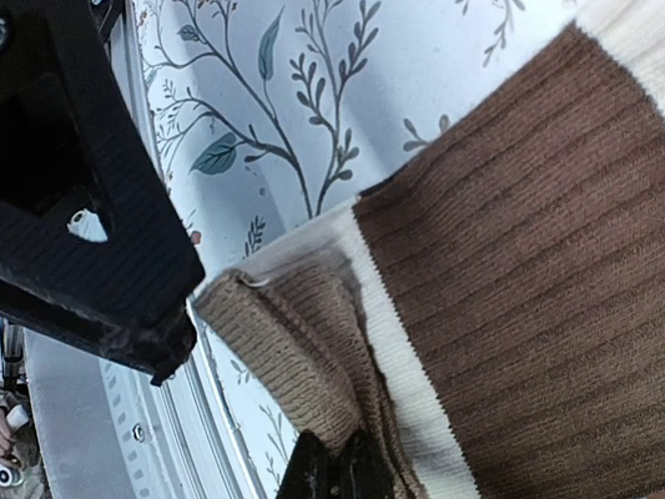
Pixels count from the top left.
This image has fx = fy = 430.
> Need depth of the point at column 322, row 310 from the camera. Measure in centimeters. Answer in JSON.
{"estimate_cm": 9.5}
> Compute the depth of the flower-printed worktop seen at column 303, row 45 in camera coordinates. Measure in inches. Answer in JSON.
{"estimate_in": 4.9}
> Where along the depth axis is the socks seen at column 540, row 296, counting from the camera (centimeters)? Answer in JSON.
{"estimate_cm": 7.0}
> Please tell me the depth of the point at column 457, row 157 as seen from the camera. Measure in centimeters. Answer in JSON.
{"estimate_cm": 8.4}
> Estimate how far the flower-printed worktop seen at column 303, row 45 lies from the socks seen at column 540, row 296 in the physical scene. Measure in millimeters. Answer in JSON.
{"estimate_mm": 103}
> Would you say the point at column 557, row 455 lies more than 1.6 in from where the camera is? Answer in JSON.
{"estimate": true}
